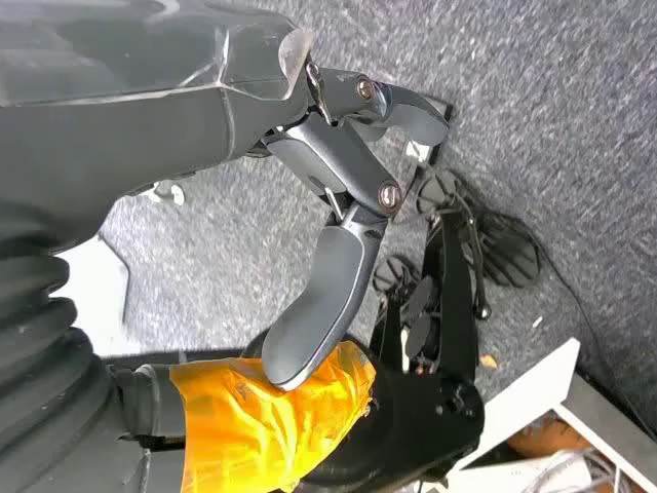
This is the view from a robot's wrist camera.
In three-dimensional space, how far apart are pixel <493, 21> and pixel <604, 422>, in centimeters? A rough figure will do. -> 61 centimeters
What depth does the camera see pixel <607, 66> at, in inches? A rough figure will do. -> 21 inches
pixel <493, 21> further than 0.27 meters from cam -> yes
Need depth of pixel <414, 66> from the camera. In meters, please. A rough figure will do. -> 0.71 meters
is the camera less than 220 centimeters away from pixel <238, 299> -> yes
